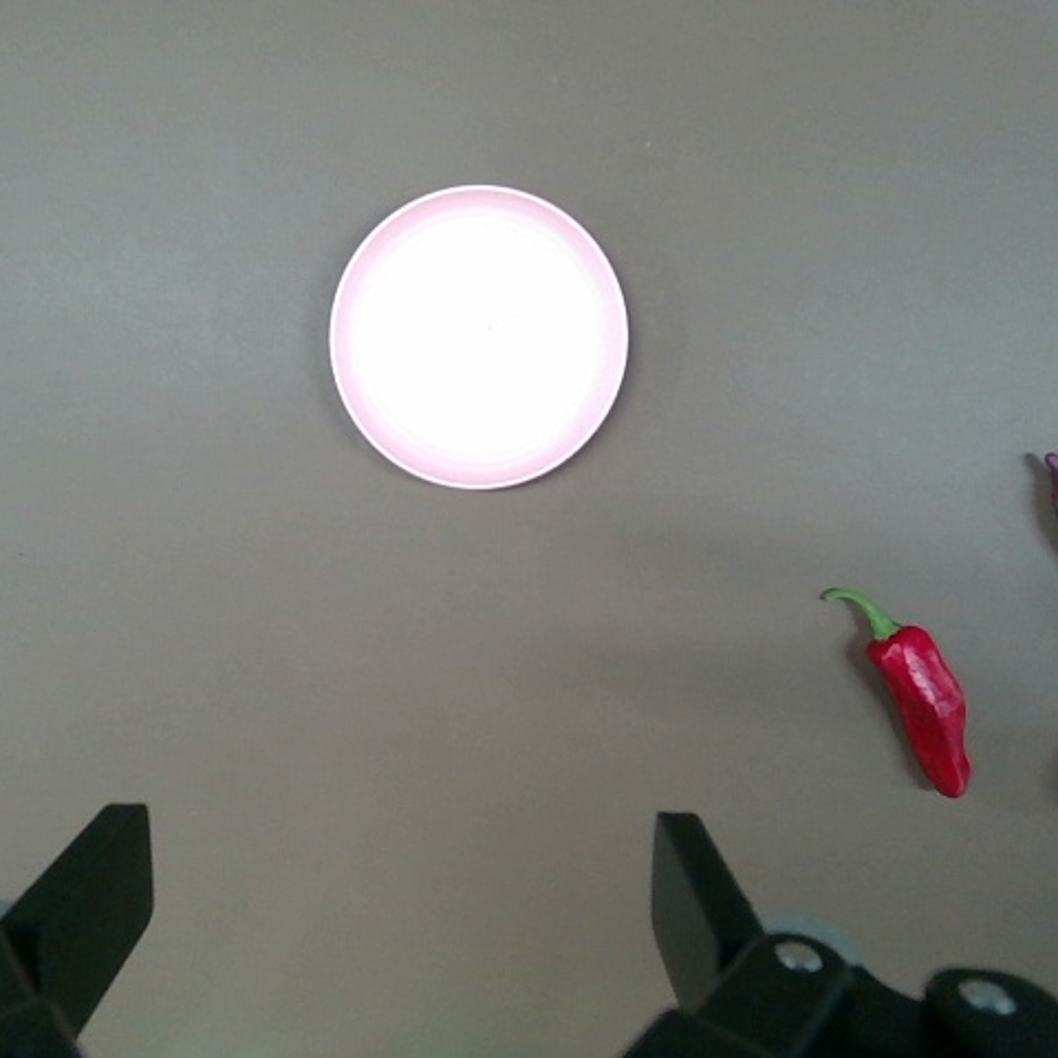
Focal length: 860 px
Question: To pick up the pink plate near (481, 307), how wide is it across? Measure in mm.
Answer: 198

